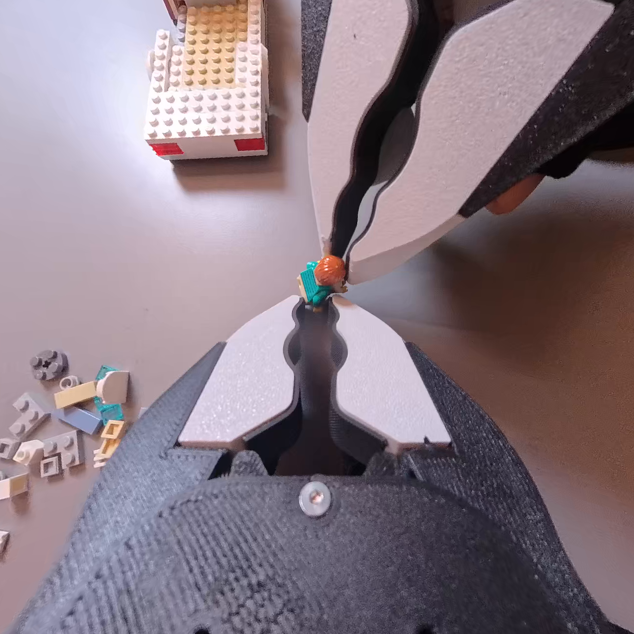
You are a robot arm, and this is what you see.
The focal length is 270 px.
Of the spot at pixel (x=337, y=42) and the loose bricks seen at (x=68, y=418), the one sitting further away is the loose bricks seen at (x=68, y=418).
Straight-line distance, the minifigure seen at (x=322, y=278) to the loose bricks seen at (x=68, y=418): 0.145 metres.
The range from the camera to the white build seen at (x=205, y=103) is 0.152 metres.
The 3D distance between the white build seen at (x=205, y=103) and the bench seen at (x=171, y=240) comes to 0.080 metres.
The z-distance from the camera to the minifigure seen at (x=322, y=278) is 0.113 metres.
